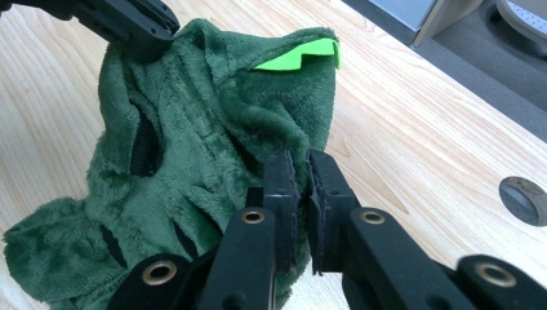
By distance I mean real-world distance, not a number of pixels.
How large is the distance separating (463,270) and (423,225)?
0.690 ft

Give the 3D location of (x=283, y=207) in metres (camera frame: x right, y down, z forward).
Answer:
(0.003, 0.014, 0.077)

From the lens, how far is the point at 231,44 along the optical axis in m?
0.141

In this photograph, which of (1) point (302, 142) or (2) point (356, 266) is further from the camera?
(1) point (302, 142)

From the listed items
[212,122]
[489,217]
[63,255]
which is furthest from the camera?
[489,217]

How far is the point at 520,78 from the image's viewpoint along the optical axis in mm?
1233

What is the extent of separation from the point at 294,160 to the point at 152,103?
0.097 m

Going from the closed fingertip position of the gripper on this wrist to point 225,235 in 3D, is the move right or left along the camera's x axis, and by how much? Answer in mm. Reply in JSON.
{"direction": "left", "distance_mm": 20}

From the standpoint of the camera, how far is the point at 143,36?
5.50 inches

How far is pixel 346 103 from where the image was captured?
0.304 m

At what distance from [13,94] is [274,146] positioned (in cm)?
31.2

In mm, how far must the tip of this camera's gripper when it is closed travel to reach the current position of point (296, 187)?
23

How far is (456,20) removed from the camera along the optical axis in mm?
1409

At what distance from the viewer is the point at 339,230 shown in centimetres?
7.7

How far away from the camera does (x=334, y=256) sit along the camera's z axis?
0.078 meters

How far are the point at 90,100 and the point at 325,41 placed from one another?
0.262 metres

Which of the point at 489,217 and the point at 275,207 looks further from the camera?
the point at 489,217

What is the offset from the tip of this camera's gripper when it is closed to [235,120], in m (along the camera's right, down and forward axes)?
(-0.025, -0.021, 0.012)

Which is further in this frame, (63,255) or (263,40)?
(63,255)

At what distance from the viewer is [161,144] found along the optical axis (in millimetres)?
159

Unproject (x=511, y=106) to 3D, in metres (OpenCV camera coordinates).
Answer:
(0.975, -0.197, 1.138)

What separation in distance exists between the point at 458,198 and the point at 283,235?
24.4 centimetres

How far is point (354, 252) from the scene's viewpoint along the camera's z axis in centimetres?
7.1

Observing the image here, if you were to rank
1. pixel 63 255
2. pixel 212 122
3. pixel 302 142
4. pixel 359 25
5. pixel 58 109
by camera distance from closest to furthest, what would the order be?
pixel 302 142, pixel 212 122, pixel 63 255, pixel 58 109, pixel 359 25

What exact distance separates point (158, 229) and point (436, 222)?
0.225 meters

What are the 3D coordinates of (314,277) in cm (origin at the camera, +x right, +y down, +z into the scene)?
(3.1, 9.3, 21.2)

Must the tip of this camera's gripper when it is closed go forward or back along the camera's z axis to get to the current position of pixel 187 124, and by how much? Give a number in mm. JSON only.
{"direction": "forward", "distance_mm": 23}
